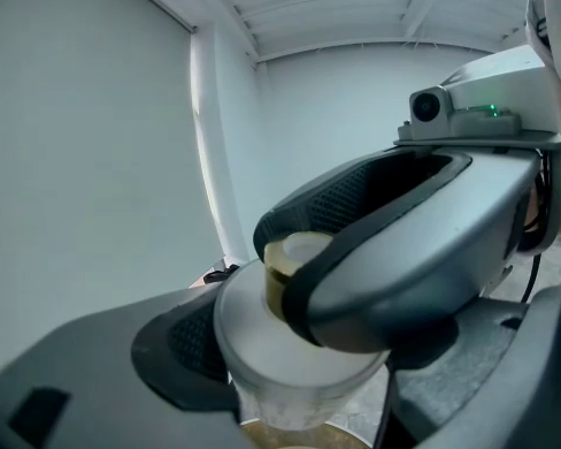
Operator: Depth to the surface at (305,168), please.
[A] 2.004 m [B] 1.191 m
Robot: [A] 2.004 m
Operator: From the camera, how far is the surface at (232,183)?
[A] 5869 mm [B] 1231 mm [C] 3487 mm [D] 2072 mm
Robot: [B] 1231 mm
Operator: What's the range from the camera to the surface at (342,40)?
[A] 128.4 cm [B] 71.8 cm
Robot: [A] 128.4 cm
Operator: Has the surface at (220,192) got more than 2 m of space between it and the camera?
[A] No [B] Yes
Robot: [A] No
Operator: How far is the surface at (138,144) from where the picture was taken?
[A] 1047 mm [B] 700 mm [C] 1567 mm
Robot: [B] 700 mm
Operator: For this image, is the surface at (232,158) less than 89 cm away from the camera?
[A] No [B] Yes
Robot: [A] No
